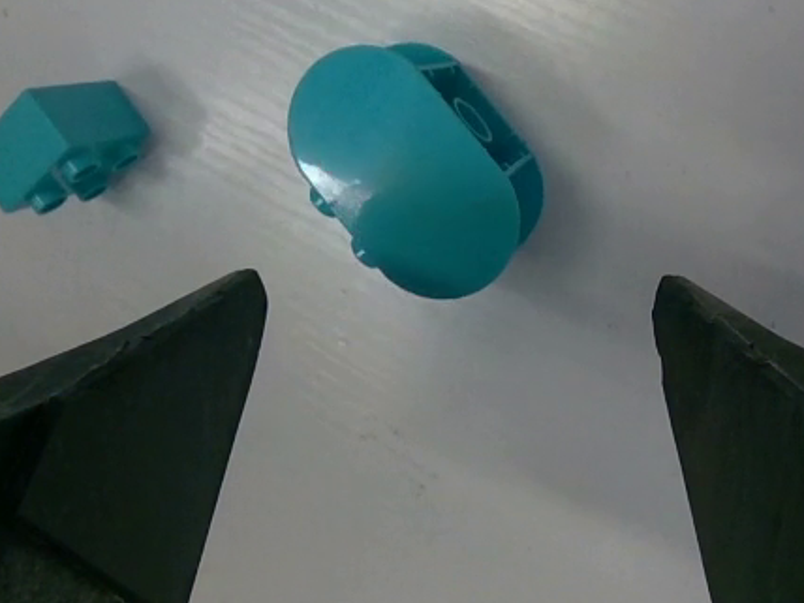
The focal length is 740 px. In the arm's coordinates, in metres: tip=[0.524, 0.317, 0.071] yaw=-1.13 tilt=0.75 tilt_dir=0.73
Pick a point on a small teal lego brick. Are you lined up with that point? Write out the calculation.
Small teal lego brick: at (64, 139)
Going straight down, the gripper lands at: (480, 266)
Offset right in the picture ≈ -0.110 m
Offset up in the picture ≈ 0.027 m
Picture right, in the arm's axes = (cos(yaw), sin(yaw)) = (cos(-1.13), sin(-1.13)) = (0.427, -0.904)
Picture up, in the arm's axes = (-sin(yaw), cos(yaw)) = (0.904, 0.427)
Move = offset right × picture right + offset up × picture up = -0.110 × (0.427, -0.904) + 0.027 × (0.904, 0.427) = (-0.023, 0.111) m
Goal = tip + move = (0.524, 0.317) + (-0.023, 0.111) = (0.501, 0.428) m
Length of the move = √((-0.023)² + 0.111²) = 0.113 m
Lined up (within 0.02 m)? 0.113 ≥ 0.02, so no
